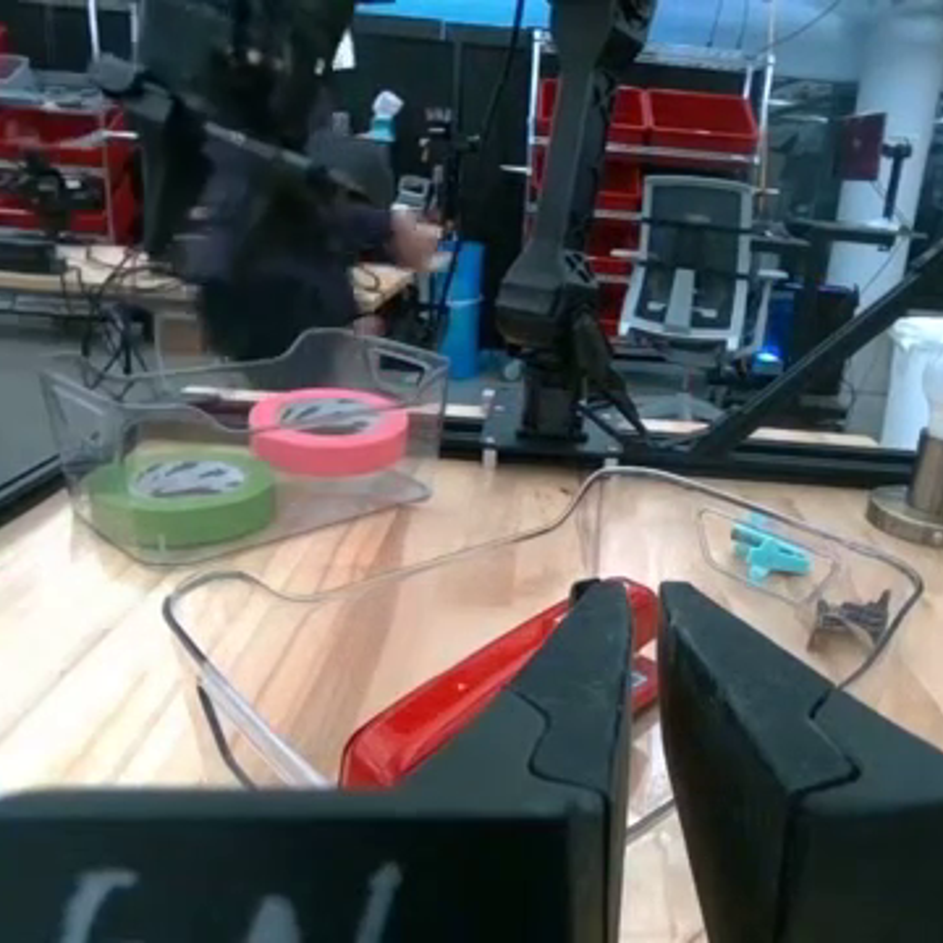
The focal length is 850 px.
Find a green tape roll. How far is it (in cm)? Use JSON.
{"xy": [182, 499], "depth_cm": 54.7}
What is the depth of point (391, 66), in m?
4.234
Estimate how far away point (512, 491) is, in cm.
69.8
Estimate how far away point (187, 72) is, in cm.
45.7
